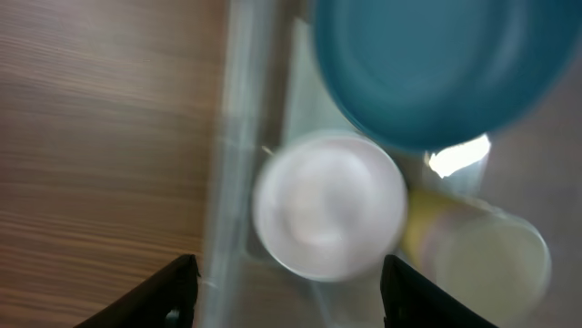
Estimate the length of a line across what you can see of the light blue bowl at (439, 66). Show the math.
Physical size: about 17.7 cm
Edges: (323, 75), (556, 75)
Size in pixels = 556 - 323 = 233 px
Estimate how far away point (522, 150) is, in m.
0.31
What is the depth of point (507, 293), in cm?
19.3
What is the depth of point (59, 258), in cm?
28.6
